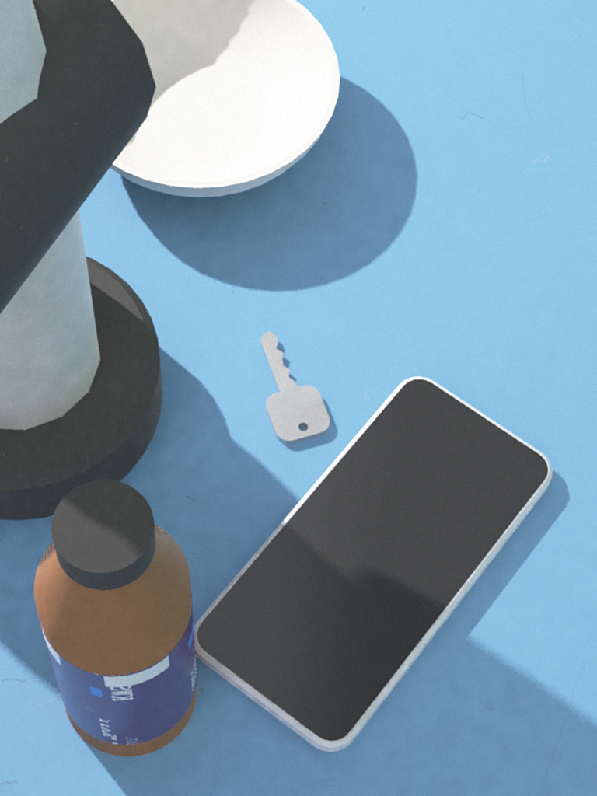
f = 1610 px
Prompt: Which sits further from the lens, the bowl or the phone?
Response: That's the bowl.

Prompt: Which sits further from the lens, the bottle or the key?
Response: That's the key.

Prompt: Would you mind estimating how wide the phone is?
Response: Maybe 73 mm.

